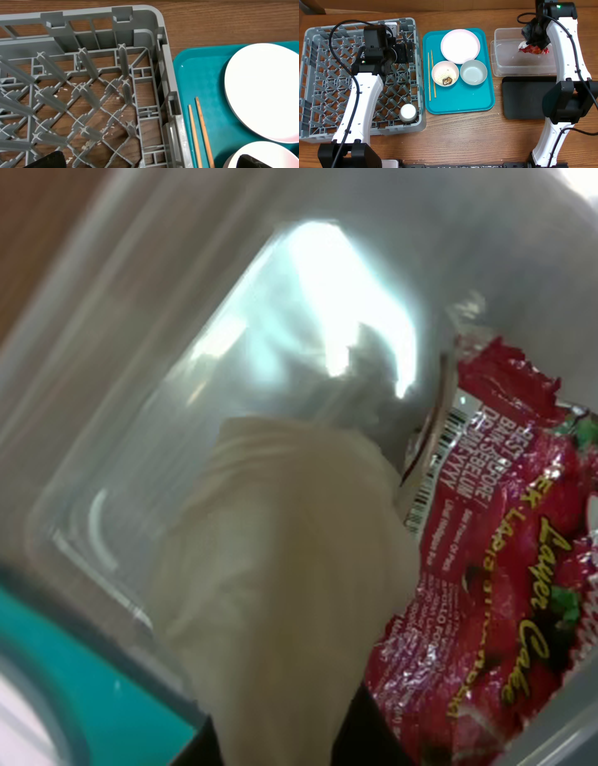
Forward distance along the gripper's axis, fingertips to the plate at x=276, y=92 (mm)? No need to be exact. Digits only.
Answer:
228
Does reaching the plate at x=276, y=92 mean moving the hand left or right?
Answer:
right
